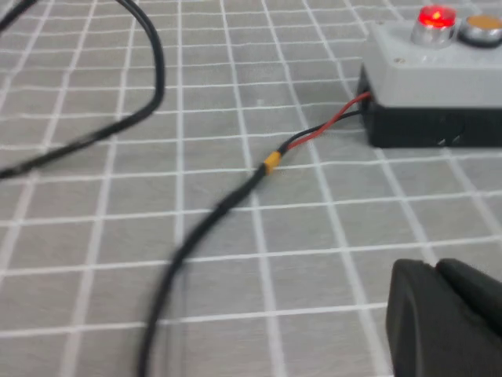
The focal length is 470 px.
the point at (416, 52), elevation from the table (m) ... 0.07
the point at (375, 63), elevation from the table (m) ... 0.05
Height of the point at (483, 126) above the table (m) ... 0.02
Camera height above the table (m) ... 0.21
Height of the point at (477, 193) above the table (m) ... 0.00
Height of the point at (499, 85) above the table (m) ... 0.05
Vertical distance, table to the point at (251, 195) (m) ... 0.00
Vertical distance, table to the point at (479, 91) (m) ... 0.05
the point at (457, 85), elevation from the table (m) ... 0.05
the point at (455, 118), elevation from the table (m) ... 0.03
